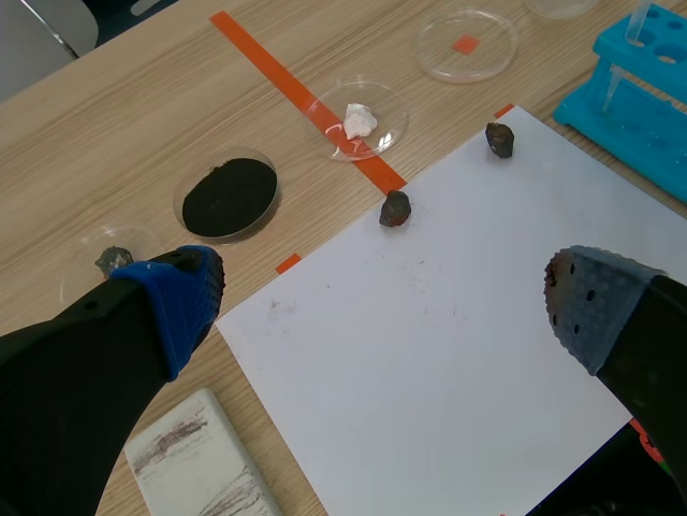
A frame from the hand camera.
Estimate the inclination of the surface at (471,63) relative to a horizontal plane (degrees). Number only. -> 1
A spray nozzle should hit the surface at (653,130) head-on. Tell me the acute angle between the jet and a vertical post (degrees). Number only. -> 0
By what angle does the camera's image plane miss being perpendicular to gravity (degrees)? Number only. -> 29
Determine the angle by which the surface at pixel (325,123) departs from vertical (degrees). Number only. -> 89
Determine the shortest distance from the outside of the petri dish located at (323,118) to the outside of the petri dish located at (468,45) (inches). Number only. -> 1.4
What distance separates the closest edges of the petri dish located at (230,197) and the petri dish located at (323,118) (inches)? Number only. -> 1.5
